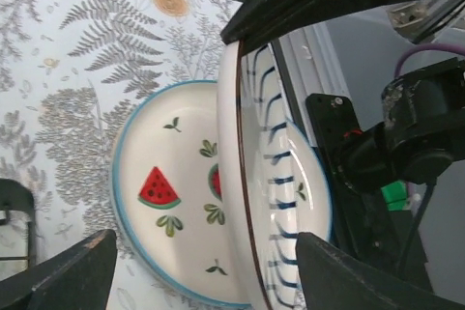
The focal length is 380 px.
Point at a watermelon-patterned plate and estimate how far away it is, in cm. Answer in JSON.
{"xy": [169, 210], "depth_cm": 31.1}
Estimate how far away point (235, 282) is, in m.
0.316
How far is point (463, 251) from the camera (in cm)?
47.8
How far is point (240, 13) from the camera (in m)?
0.186
